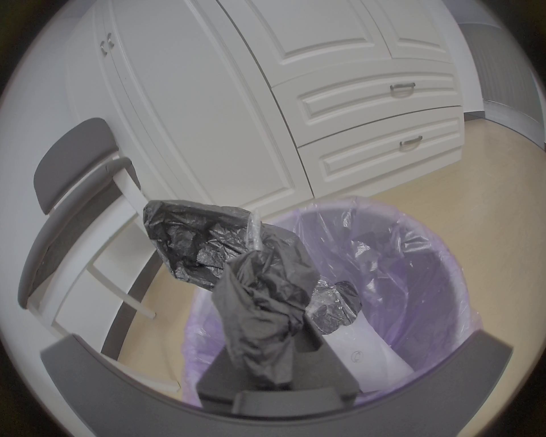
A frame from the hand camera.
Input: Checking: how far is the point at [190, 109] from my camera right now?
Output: Roughly 32.6 cm
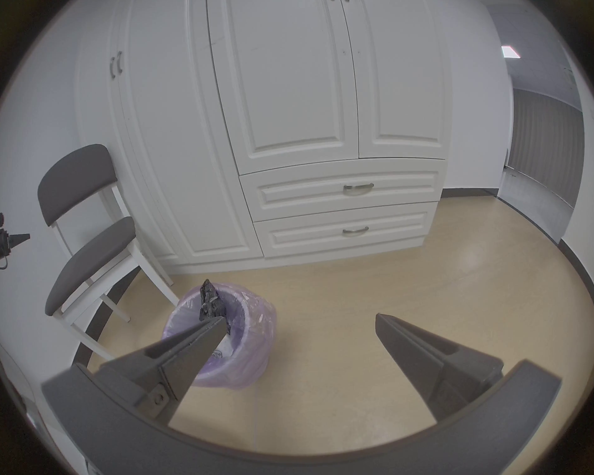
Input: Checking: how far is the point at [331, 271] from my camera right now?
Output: Roughly 69.6 cm
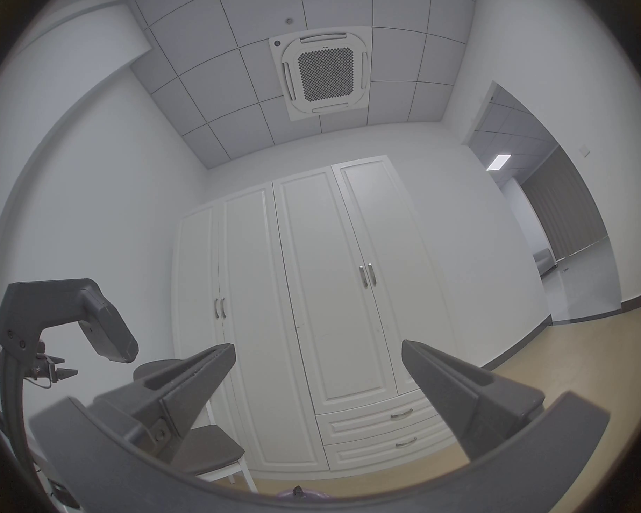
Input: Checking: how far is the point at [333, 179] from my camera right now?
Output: Roughly 106.5 cm
